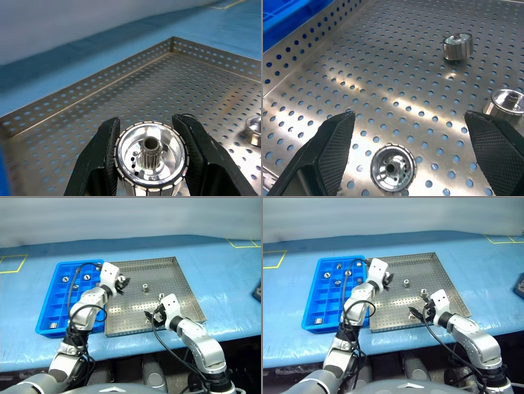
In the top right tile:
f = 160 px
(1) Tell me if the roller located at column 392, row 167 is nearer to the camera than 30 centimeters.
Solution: yes
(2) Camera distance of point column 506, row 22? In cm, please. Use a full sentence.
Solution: From where the picture was taken, point column 506, row 22 is about 28.7 centimeters away.
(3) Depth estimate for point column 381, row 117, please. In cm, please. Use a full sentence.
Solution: Along the camera's viewing axis, point column 381, row 117 is 19.1 centimeters out.
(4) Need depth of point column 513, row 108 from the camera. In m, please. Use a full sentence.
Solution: The camera is separated from point column 513, row 108 by 0.153 meters.
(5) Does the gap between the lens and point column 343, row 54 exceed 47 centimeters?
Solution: no
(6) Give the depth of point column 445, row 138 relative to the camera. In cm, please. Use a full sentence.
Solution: The z-distance from the camera to point column 445, row 138 is 17.2 centimeters.
